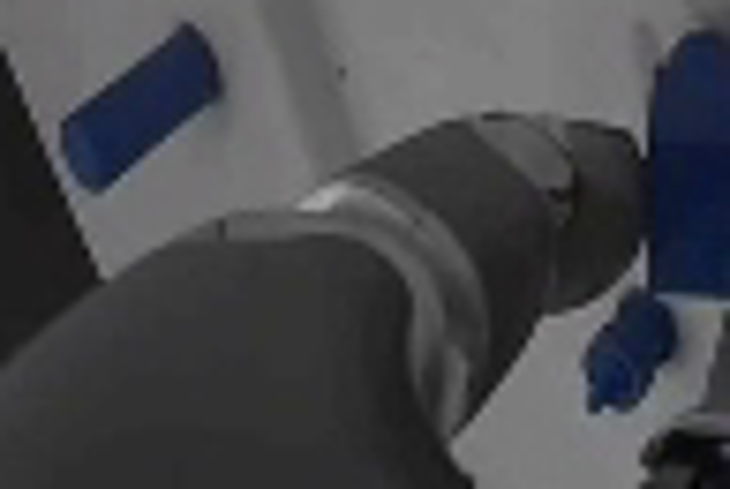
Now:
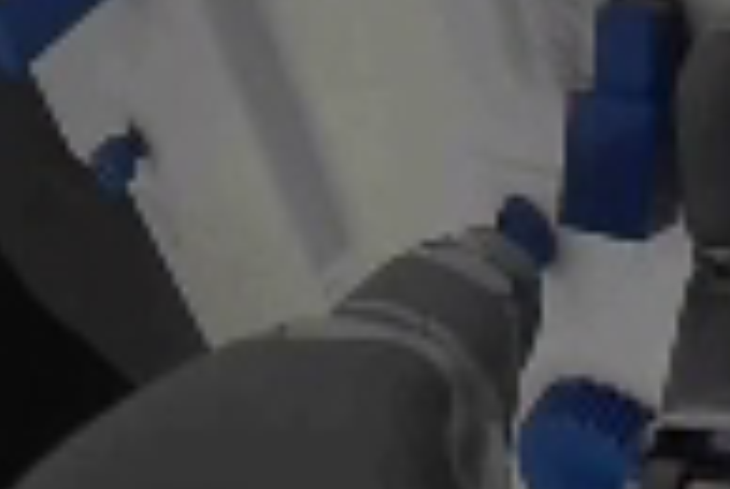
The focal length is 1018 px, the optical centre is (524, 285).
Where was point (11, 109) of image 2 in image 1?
[48, 289]
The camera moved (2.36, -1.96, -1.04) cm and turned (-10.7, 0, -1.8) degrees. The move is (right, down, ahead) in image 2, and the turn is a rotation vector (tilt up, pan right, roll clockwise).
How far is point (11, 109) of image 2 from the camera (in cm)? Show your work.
Same point in image 1: (48, 289)
Lens distortion: too large to triangulate
Depth ≈ 43.1 cm
